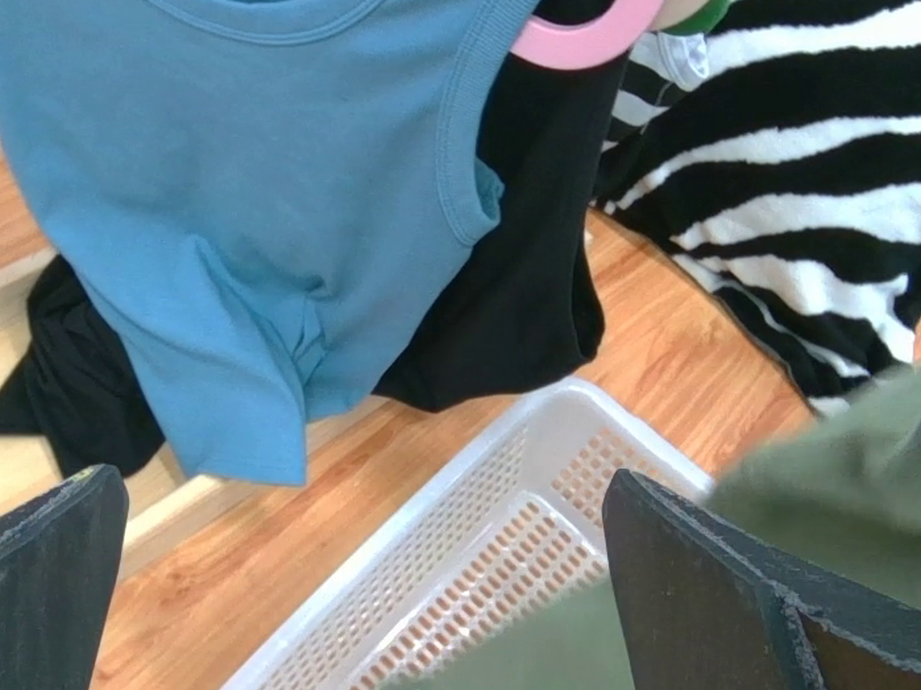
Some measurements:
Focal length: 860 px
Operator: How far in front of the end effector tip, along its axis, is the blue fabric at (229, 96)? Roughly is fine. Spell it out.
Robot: twelve inches
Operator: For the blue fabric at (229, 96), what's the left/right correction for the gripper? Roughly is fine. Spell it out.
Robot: left three inches
